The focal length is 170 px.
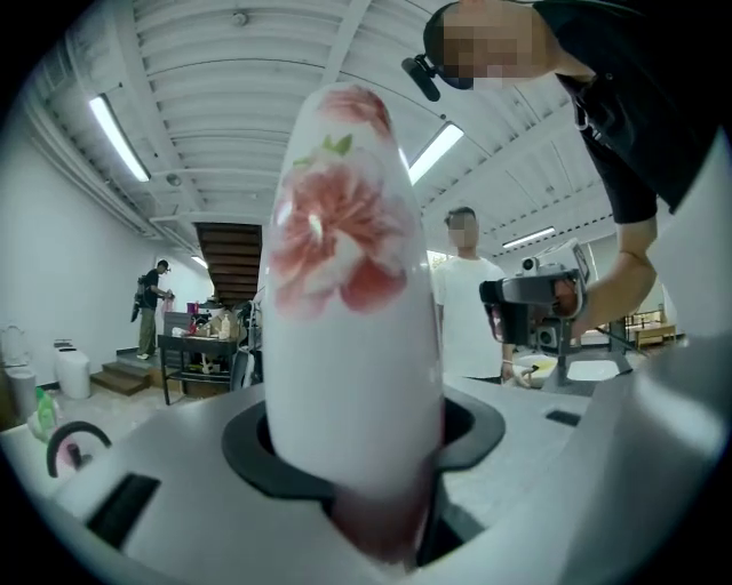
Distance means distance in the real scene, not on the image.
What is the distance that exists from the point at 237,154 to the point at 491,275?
2.697 meters

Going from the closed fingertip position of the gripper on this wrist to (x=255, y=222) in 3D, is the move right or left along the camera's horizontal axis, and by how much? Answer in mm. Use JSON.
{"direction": "left", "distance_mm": 1817}

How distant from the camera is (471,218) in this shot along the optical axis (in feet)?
2.866

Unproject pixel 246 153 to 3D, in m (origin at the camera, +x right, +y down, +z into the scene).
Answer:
(-1.344, -1.574, 1.413)

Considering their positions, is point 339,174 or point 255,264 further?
point 255,264

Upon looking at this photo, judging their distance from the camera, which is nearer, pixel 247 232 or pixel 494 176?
pixel 494 176

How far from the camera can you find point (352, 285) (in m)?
0.064

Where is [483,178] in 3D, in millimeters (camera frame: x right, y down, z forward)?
(1594, -1525, 1808)

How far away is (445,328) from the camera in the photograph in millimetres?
884

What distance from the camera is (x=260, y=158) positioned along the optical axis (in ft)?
5.016

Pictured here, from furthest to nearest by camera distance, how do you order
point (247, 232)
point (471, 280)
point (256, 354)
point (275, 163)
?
point (247, 232) → point (275, 163) → point (256, 354) → point (471, 280)

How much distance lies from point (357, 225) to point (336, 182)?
2.3cm

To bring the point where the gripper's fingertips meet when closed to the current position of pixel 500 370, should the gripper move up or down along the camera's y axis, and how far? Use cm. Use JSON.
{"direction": "down", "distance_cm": 37.8}

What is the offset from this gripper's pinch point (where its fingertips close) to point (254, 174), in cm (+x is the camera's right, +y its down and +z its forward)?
(-142.3, -156.5, 162.8)

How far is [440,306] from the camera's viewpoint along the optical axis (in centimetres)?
94.8

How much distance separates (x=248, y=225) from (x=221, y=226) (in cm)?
50.7

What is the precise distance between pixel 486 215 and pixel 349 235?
3.704 metres

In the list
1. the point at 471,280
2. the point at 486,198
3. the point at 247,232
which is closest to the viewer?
the point at 471,280

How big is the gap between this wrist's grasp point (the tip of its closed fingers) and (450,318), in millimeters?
903

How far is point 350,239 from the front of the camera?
6.7 centimetres

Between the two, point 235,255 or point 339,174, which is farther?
point 235,255

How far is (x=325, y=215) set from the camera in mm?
67

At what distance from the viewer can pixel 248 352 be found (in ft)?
4.171

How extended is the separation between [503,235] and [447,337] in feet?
13.184

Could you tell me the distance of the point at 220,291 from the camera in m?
3.412

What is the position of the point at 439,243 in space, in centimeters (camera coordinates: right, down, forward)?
(175.4, -112.1, 377.9)

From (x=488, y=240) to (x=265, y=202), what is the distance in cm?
472.4
